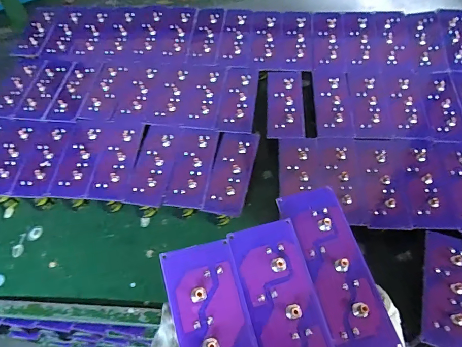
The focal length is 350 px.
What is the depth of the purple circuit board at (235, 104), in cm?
56.6
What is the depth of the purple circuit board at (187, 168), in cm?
50.4
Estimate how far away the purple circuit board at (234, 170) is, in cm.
49.8
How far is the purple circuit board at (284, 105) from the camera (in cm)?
55.5
